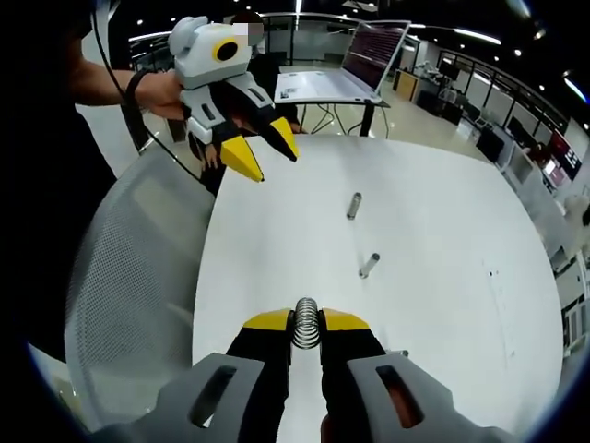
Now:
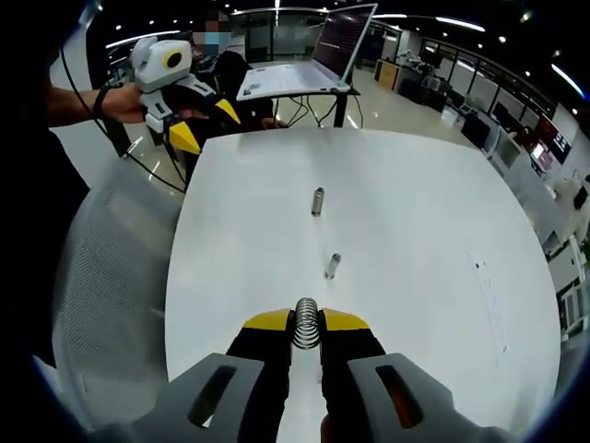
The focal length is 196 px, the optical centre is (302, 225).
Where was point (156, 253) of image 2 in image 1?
[185, 245]
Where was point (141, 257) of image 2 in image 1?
[172, 248]
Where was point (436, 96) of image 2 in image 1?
[452, 108]
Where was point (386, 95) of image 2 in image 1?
[404, 106]
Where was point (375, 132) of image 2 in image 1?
[400, 143]
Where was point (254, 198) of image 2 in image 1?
[291, 198]
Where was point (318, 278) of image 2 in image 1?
[353, 276]
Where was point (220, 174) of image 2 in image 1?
hidden
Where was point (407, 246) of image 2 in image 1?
[431, 252]
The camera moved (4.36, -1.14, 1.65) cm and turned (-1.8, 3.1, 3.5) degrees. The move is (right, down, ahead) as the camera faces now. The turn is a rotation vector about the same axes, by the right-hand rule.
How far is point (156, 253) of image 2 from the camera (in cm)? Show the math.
Same point in image 1: (185, 245)
Lens distortion: too large to triangulate
Estimated depth ≈ 26.9 cm
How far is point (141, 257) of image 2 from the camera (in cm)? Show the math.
Same point in image 1: (172, 248)
Lens distortion: too large to triangulate
Estimated depth ≈ 24.1 cm
